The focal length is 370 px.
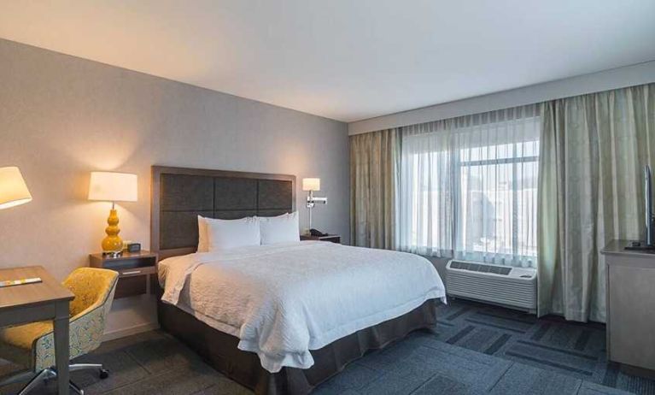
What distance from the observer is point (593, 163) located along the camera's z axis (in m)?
3.92

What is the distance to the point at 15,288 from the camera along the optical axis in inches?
88.7

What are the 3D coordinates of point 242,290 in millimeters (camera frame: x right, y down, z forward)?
(-612, 665, 2631)

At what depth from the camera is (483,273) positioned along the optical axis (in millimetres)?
4570

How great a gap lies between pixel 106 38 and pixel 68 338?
2.33 m

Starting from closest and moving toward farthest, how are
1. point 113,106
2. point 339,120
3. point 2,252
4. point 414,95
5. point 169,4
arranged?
point 169,4, point 2,252, point 113,106, point 414,95, point 339,120

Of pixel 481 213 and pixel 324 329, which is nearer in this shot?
pixel 324 329

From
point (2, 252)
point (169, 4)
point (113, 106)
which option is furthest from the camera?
point (113, 106)

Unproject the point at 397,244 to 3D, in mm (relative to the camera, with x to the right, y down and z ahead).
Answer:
(1066, 708, 5582)

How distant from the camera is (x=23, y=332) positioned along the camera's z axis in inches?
95.3

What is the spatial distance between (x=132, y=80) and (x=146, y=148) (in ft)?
2.27

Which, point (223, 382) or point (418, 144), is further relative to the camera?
point (418, 144)

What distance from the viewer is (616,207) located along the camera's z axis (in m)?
3.76

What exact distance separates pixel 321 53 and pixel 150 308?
3104 mm

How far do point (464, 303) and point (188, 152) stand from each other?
3.91 m

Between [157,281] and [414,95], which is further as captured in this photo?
[414,95]

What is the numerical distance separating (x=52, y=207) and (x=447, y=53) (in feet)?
12.5

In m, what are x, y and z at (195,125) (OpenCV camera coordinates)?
(-1.52, -0.83, 4.24)

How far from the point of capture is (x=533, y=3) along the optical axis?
2502 millimetres

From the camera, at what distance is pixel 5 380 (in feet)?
8.46

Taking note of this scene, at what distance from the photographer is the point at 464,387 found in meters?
2.65

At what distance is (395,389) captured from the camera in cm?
262

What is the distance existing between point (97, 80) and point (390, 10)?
283 centimetres
